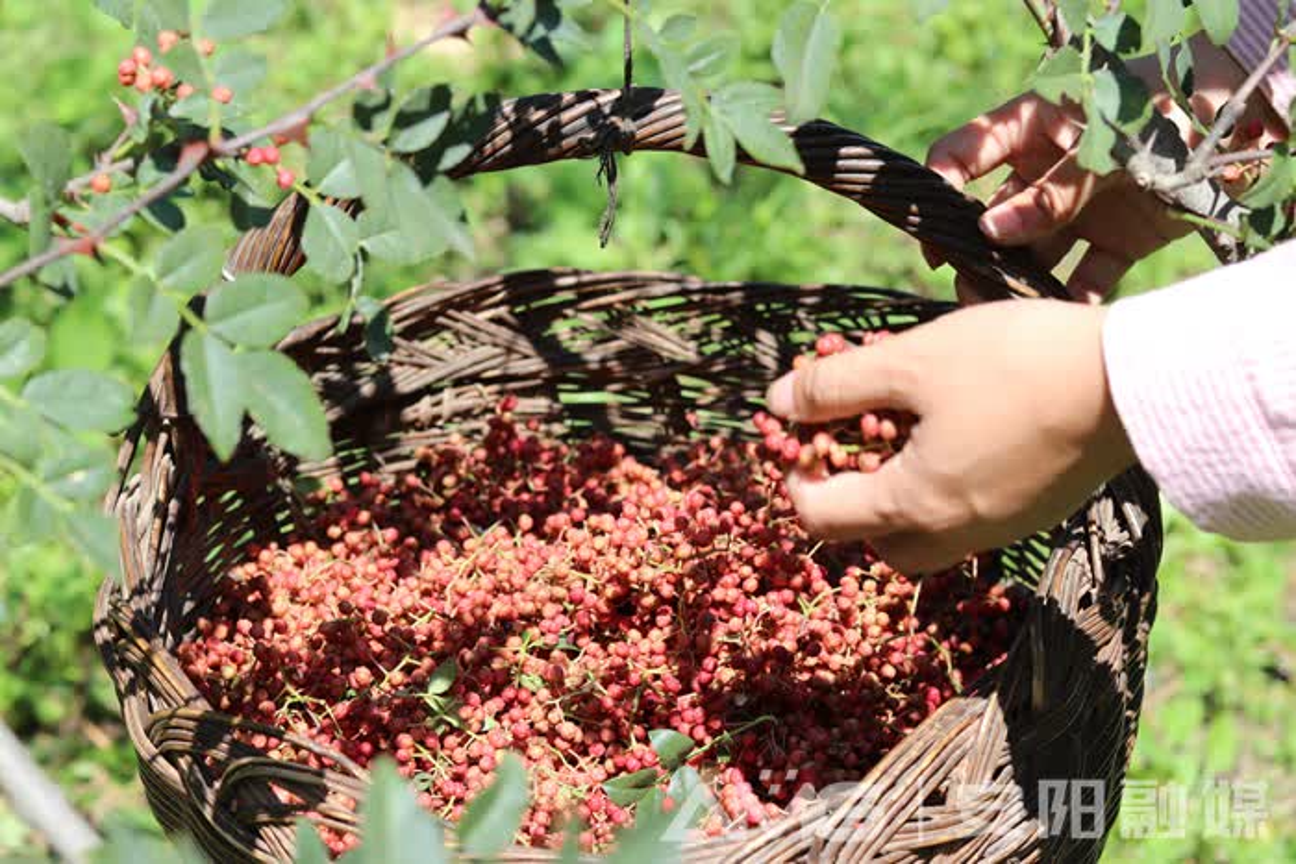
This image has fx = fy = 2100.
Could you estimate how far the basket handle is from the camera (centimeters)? 69.3
